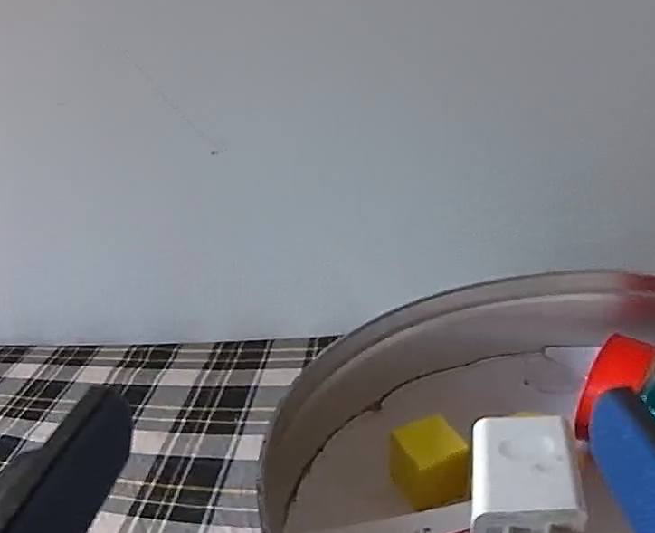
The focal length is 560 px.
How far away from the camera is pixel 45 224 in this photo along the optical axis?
390mm

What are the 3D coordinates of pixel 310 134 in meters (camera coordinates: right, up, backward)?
(-0.011, 0.085, -0.352)

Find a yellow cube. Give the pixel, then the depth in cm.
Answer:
(428,456), 21.3 cm

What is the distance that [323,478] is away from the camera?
230 mm

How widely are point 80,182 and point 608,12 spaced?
38.8 centimetres

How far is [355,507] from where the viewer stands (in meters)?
0.219

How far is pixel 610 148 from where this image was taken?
336 millimetres

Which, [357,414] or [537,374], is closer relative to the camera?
[357,414]

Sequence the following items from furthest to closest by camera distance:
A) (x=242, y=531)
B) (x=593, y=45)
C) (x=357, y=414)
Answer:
1. (x=593, y=45)
2. (x=357, y=414)
3. (x=242, y=531)

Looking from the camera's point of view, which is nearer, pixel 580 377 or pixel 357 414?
pixel 357 414

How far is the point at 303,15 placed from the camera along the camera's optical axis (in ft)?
1.065

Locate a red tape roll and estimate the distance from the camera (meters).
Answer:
[625,372], 0.209 meters

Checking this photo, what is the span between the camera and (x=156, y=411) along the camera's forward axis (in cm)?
32.6

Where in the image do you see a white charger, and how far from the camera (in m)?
(524,485), 0.160 m

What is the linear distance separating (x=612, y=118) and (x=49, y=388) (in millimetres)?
435

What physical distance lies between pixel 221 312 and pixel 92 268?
0.350ft

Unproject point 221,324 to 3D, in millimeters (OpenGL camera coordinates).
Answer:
(-78, -43, -403)

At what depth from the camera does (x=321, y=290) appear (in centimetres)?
38.8

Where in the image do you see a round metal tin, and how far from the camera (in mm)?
(557,294), 288 mm

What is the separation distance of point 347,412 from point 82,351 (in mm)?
253

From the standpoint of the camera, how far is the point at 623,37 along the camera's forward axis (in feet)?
1.009
